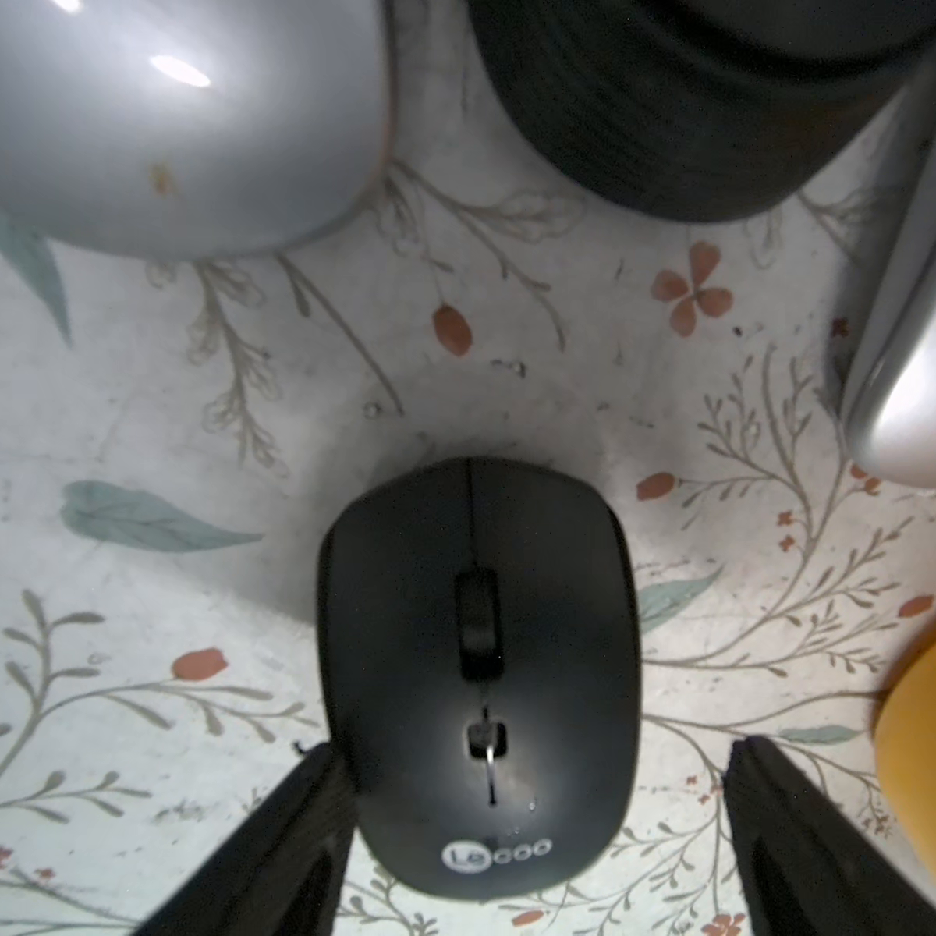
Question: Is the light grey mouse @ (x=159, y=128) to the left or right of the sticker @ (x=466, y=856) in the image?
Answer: left

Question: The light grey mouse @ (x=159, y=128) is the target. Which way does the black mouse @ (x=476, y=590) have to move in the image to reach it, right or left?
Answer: left

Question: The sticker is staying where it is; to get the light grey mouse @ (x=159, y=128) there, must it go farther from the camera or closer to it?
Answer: farther

